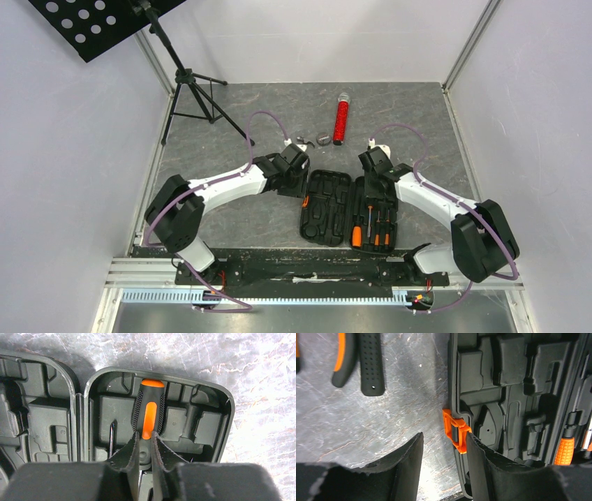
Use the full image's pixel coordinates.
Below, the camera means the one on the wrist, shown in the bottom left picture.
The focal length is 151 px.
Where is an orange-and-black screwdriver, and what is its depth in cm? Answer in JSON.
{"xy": [149, 406], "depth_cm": 14.0}
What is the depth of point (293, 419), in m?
0.187
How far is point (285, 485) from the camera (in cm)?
23.0
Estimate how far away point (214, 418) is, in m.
0.153
